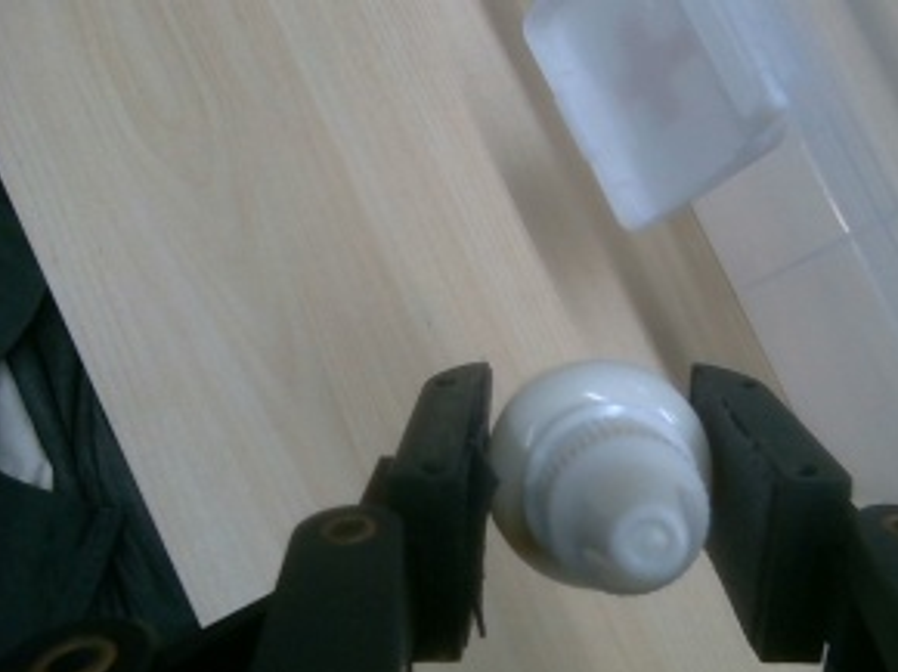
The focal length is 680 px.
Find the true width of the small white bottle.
~2.6 cm
